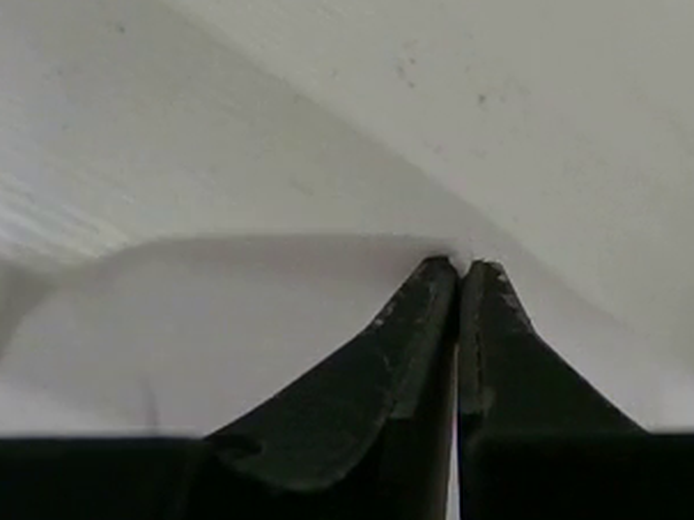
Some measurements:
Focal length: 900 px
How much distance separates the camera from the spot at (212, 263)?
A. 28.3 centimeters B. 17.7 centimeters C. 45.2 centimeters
A. 28.3 centimeters
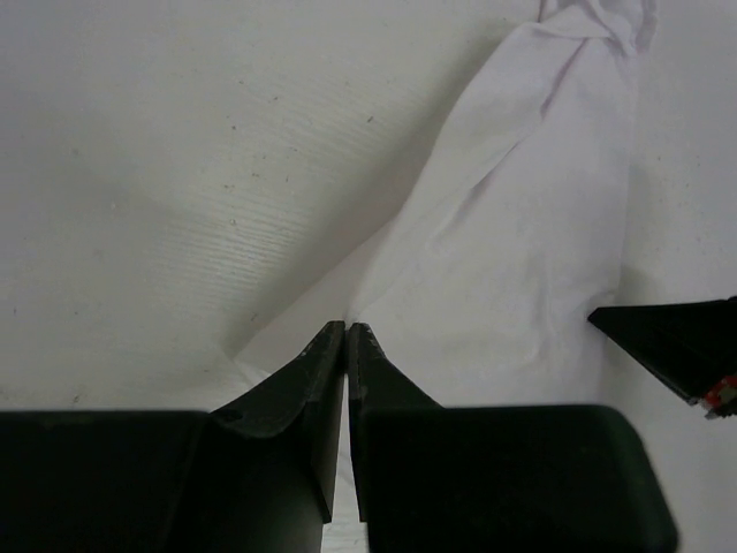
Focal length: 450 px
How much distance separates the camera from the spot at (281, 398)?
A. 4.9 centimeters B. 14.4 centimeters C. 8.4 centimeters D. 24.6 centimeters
C. 8.4 centimeters
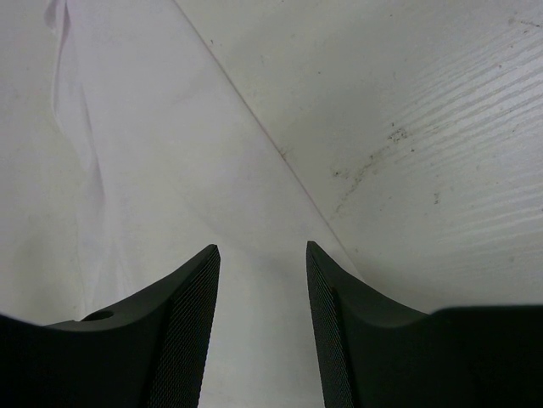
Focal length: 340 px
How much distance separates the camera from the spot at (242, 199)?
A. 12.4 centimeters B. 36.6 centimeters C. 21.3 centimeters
C. 21.3 centimeters
